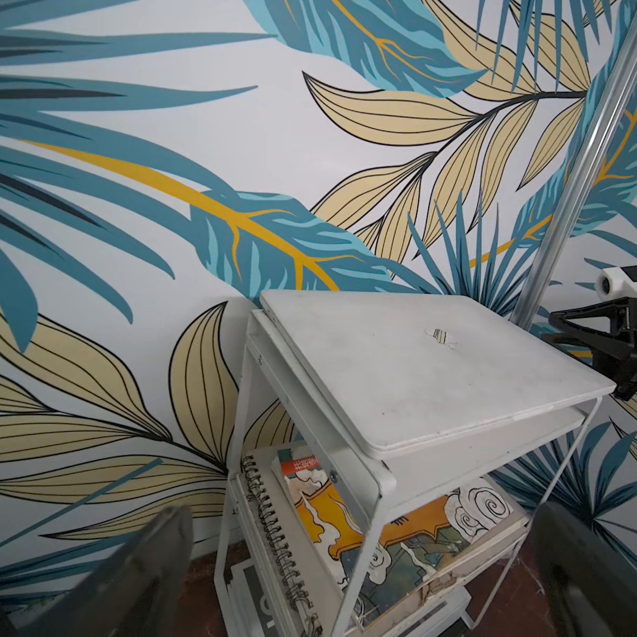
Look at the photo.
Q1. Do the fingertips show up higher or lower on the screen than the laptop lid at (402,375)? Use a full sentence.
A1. In the frame, the fingertips appear lower than the laptop lid at (402,375).

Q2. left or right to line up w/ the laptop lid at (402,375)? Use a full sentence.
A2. To grasp the laptop lid at (402,375), the jaws have to slide right.

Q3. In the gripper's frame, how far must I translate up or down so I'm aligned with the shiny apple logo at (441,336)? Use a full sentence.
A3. The gripper's vertical error to the shiny apple logo at (441,336), expressed in its own frame, is 8.7 cm down.

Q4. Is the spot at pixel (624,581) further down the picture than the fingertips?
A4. Yes.

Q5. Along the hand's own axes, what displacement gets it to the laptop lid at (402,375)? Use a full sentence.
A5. The fingertips will meet the laptop lid at (402,375) after a gripper-frame move of 3.3 cm right, 7.0 cm down and 15.9 cm forward.

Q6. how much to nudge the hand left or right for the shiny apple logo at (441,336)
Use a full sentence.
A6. With respect to the gripper tips, the lateral displacement of the shiny apple logo at (441,336) is 8.2 cm right.

